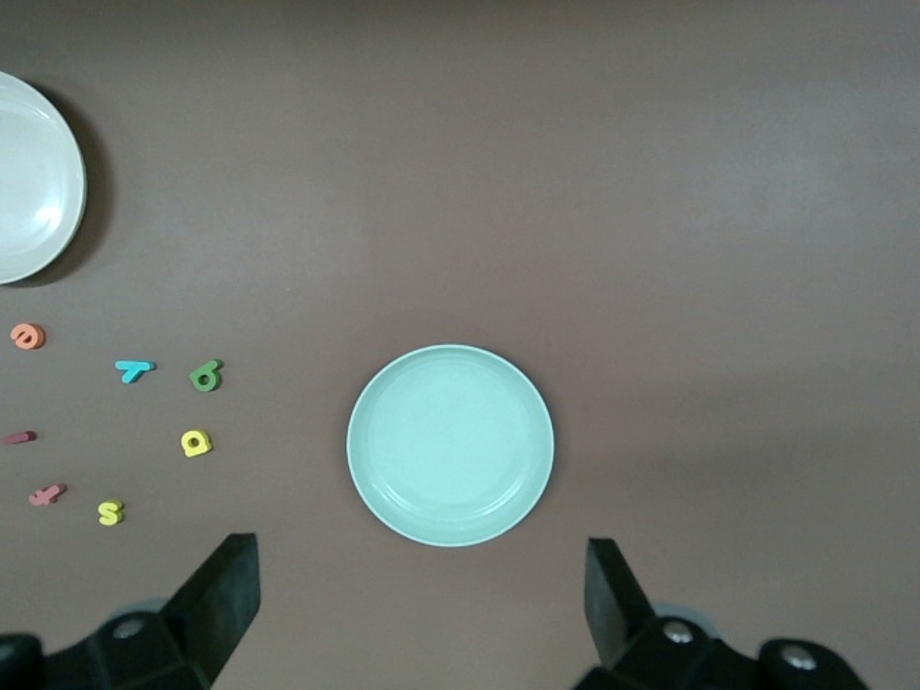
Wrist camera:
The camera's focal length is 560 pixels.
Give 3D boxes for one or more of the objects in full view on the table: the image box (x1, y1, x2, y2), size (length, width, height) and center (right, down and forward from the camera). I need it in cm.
- turquoise plate: [346, 345, 553, 546], [19.4, 19.4, 2.0], [-0.9, 9.9, 54.8] cm

